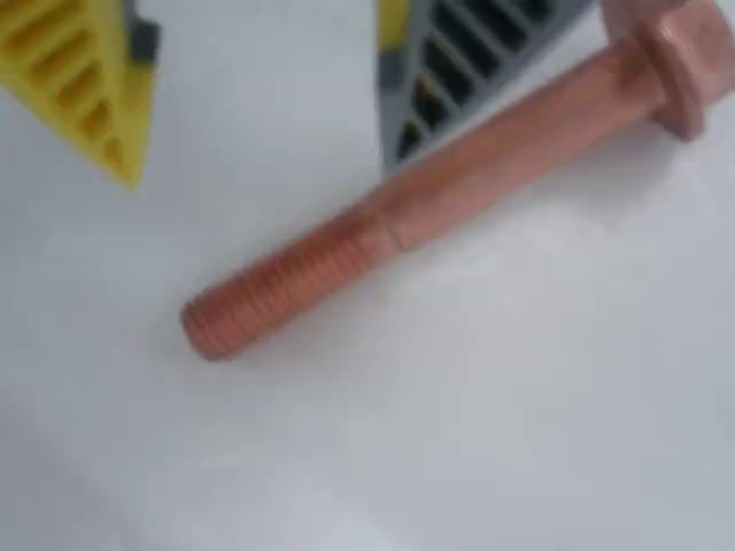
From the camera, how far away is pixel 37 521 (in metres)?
0.164
